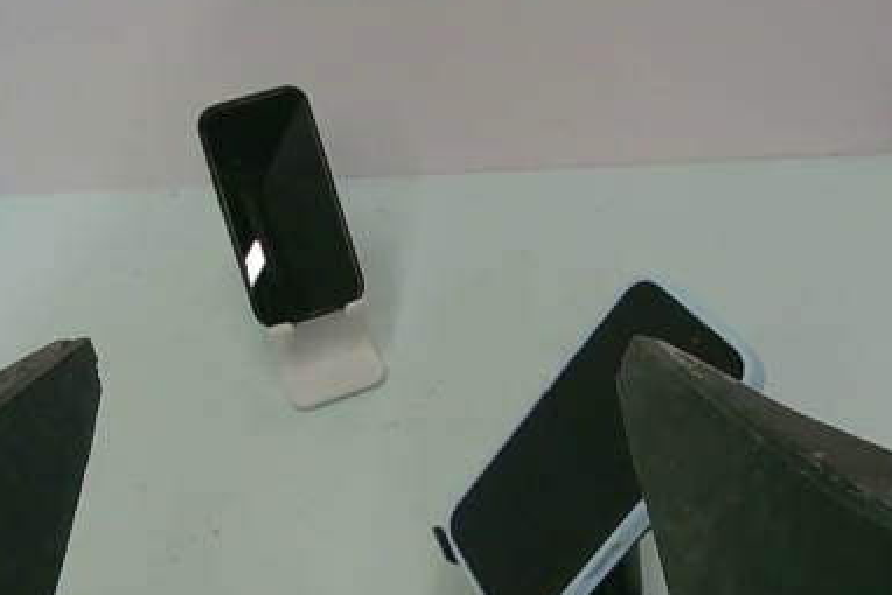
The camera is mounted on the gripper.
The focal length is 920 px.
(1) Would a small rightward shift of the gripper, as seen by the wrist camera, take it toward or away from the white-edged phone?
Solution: toward
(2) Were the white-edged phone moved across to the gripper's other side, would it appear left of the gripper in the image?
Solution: yes
